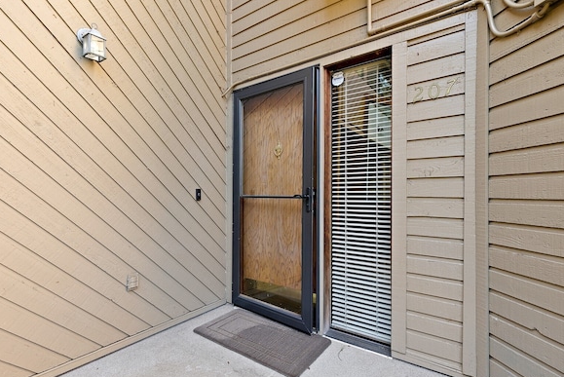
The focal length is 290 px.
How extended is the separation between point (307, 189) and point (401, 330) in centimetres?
114

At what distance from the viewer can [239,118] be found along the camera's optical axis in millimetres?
2687

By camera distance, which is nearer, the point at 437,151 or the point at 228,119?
the point at 437,151

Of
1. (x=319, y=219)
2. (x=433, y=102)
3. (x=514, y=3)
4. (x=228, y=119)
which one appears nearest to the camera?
(x=514, y=3)

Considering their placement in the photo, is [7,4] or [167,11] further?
[167,11]

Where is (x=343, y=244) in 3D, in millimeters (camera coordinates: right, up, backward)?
(465, -425, -2179)

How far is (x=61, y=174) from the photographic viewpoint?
1.69m

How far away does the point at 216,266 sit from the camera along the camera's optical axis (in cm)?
269

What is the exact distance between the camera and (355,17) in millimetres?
2062

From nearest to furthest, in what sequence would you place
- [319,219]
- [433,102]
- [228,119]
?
1. [433,102]
2. [319,219]
3. [228,119]

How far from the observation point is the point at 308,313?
2.19 meters

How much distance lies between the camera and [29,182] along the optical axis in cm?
157

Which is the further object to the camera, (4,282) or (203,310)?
(203,310)

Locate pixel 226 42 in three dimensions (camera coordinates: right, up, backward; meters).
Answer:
(-0.54, 1.42, -2.80)

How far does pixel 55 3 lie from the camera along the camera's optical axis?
1657mm

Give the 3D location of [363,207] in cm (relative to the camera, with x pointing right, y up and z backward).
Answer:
(59, -14, -209)

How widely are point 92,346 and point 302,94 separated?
2309 millimetres

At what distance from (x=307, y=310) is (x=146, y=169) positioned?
1.62 meters

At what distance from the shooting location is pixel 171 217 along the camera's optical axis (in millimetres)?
2299

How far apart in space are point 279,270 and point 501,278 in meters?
1.55

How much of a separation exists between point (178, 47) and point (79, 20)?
0.73m

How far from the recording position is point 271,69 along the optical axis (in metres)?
2.48

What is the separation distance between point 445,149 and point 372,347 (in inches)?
55.3
